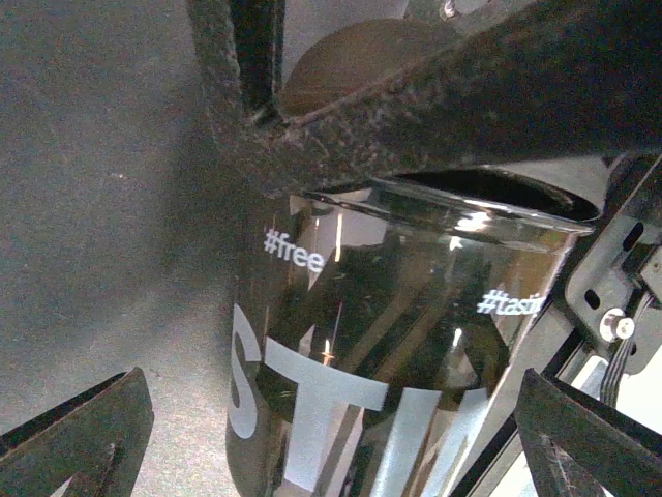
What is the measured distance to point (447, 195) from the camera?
72mm

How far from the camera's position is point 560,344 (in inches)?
7.35

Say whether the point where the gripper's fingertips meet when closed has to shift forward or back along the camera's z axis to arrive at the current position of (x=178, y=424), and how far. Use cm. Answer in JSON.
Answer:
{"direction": "forward", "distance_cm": 4.3}

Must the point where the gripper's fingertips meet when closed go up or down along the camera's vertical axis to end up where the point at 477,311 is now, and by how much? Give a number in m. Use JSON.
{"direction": "up", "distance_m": 0.021}

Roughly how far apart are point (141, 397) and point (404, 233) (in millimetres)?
69

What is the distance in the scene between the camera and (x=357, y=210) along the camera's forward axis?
76 mm

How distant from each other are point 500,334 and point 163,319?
0.338 ft

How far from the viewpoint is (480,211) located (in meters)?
0.07

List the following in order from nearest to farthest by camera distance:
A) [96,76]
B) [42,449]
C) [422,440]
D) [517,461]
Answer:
1. [42,449]
2. [422,440]
3. [96,76]
4. [517,461]

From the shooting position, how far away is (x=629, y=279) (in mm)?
183

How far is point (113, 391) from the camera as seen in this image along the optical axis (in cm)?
7.9

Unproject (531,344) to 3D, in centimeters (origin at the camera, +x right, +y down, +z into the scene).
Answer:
(8.9, 4.2, 18.1)

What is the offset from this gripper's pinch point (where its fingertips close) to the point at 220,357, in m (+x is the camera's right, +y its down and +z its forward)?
(-0.039, 0.004, 0.045)

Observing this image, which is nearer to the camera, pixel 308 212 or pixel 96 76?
pixel 308 212

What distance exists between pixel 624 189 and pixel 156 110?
19.4cm

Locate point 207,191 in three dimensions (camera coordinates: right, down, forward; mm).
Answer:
(-41, -20, 133)

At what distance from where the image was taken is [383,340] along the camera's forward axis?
0.267 ft

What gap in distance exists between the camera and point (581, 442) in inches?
2.79

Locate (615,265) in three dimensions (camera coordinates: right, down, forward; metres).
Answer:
(0.127, 0.006, 0.180)

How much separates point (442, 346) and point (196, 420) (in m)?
0.10

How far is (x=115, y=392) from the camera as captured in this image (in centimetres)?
8.0

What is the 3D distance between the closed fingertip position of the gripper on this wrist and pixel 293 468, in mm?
21

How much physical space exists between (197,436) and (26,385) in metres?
0.06

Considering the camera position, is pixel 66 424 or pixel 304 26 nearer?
pixel 66 424

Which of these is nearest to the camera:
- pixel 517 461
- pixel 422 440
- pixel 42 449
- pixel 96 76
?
pixel 42 449

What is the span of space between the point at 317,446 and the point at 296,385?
0.01 metres

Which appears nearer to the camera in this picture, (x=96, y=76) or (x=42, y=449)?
(x=42, y=449)
